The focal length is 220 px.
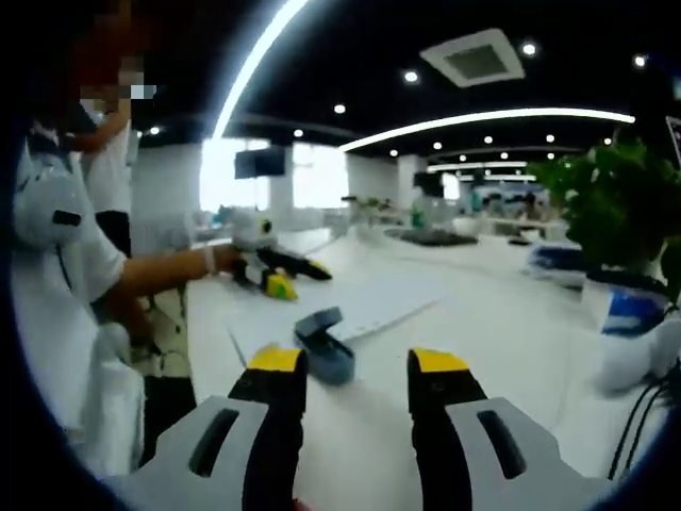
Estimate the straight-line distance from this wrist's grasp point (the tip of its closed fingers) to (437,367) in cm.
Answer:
5.3

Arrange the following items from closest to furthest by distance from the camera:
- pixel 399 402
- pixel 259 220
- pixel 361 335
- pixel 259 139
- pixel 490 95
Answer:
1. pixel 399 402
2. pixel 361 335
3. pixel 259 220
4. pixel 490 95
5. pixel 259 139

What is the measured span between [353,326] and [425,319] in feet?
0.304

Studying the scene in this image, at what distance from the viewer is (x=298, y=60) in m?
1.980

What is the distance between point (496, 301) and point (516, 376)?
192 mm

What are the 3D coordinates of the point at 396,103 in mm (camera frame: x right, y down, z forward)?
(708, -2358, 3103)

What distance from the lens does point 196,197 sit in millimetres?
3469

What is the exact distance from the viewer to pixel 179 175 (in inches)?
125.58

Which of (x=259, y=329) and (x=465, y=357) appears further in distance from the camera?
(x=259, y=329)

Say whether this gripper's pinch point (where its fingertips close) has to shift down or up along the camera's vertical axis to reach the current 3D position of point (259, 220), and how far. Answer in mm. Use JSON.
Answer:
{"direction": "up", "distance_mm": 104}

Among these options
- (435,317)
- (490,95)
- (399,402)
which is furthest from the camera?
(490,95)

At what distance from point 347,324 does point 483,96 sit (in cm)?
379.9

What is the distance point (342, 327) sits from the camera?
0.855 ft

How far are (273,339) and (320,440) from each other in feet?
0.472

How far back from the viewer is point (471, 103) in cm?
273.0

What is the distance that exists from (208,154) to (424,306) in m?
4.768

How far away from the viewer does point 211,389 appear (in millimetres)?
131

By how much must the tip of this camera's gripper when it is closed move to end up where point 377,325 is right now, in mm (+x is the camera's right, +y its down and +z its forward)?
(18, 38, 135)

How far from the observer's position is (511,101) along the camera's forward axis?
90.94 inches

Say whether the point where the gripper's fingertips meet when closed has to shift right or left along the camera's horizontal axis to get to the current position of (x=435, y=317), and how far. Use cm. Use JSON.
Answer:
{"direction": "right", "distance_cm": 9.7}

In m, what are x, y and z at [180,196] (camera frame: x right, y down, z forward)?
(-3.240, -0.974, 3.256)

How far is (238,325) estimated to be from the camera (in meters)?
0.251

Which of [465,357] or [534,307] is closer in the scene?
[465,357]

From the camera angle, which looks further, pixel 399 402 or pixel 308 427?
pixel 399 402

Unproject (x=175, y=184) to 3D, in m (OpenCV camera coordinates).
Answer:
(-3.341, -1.194, 3.151)

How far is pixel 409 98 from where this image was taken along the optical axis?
9.529ft

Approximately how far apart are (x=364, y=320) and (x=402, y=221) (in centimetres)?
99.0
